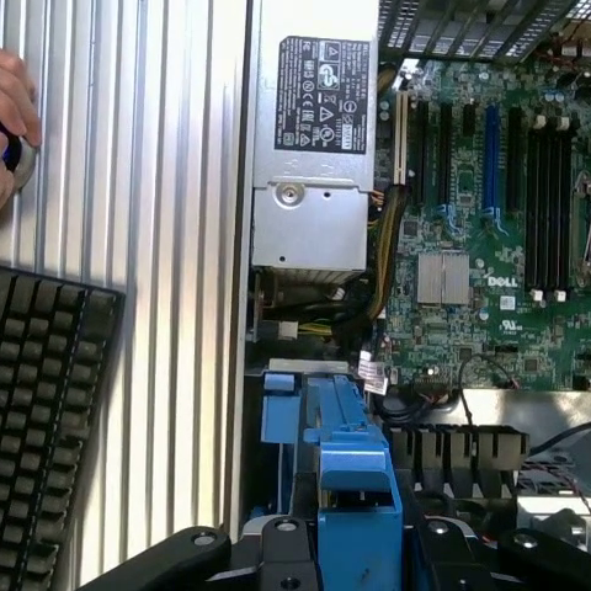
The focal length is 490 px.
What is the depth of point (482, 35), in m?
0.382
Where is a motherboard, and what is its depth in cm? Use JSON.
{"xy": [552, 246], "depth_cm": 40.9}
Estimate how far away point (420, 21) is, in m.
0.366
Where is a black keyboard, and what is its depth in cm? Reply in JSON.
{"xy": [24, 381], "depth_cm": 38.0}
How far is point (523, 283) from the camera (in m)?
0.411
